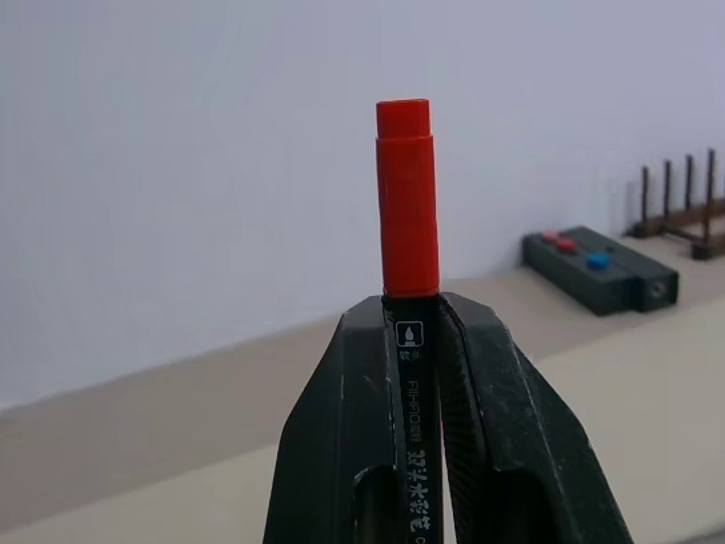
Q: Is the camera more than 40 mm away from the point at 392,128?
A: Yes
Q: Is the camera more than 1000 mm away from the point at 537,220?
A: No
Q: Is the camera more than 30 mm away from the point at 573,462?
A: Yes
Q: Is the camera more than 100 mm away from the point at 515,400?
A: No
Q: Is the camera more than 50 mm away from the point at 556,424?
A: Yes
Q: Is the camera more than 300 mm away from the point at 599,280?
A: Yes
